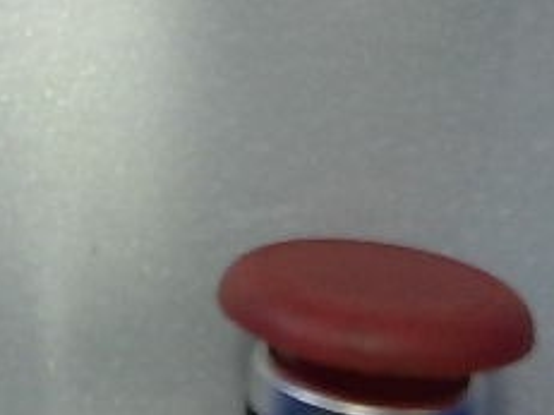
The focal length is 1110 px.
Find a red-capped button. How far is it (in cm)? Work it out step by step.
Position in the image: (346, 310)
Edges: (229, 316), (528, 316)
Size in the image = 528 - 229 = 299 px
Physical size ≈ 3.6 cm
Distance from the camera = focal length * physical size / size in the image = 1110 * 3.6 / 299 = 13.4 cm
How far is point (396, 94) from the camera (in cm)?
15.5
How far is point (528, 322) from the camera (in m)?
0.13
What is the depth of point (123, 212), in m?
0.16
